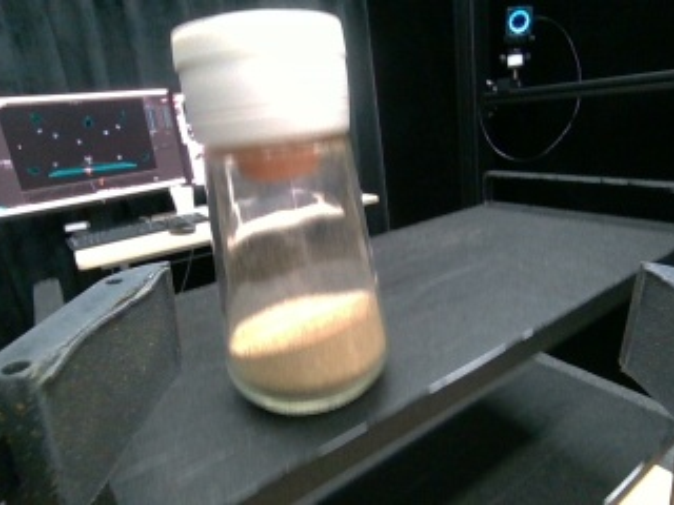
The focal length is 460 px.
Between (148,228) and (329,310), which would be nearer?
(329,310)

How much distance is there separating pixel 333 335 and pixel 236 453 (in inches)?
1.99

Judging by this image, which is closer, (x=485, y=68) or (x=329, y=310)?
(x=329, y=310)

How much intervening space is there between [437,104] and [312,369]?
4.800 feet

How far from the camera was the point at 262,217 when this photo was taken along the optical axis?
0.14 metres

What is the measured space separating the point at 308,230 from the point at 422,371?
0.257ft

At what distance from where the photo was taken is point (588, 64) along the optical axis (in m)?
1.14

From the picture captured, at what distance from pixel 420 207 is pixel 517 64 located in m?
0.58

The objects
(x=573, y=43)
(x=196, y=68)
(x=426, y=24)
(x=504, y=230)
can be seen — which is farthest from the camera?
(x=426, y=24)

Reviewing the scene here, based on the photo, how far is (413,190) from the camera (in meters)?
1.68

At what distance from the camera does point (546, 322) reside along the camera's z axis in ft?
0.68

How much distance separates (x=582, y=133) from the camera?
1145mm

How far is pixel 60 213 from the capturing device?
1634 millimetres

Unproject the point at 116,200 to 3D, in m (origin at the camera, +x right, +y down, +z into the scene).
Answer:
(-0.789, -0.185, 1.668)

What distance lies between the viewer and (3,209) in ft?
4.73

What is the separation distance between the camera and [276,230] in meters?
0.14

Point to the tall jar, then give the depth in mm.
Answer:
[287, 243], 144 mm

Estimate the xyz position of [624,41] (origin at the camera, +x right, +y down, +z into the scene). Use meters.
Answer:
(0.681, -0.502, 1.050)
